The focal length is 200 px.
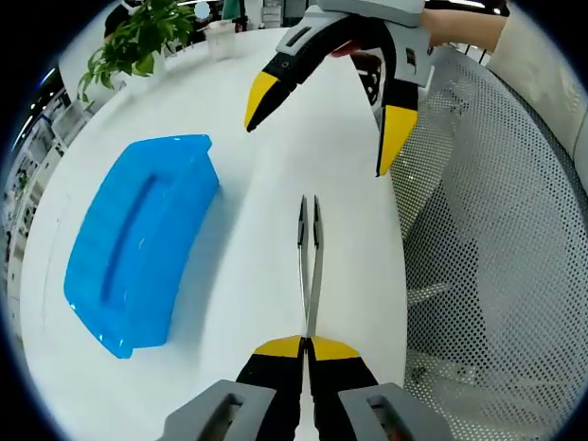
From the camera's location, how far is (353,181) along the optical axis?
180 mm

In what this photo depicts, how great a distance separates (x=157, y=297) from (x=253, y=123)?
0.145 meters

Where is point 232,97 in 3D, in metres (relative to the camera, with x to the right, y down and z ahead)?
(-0.104, -0.203, 0.273)

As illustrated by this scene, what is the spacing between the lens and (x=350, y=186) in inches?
6.98

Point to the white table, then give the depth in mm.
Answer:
(270, 182), 181 mm

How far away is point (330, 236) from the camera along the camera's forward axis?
15.4 cm

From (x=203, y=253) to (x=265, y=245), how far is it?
0.173 ft

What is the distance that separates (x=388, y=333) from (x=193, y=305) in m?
0.148

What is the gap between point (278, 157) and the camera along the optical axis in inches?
7.73

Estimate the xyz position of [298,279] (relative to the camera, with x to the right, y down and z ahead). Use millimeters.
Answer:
(3, 42, 138)

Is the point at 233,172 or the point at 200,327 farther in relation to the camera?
the point at 233,172

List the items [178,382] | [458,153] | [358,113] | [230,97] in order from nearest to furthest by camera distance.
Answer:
[178,382] < [458,153] < [358,113] < [230,97]

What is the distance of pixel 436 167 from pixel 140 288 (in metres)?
0.282

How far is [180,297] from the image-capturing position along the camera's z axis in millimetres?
131

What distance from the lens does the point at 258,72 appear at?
13.12 inches

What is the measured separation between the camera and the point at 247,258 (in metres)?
0.146

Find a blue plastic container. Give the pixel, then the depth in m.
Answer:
(137, 238), 0.153 m

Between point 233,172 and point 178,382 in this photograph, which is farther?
point 233,172

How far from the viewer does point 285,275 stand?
14.0cm
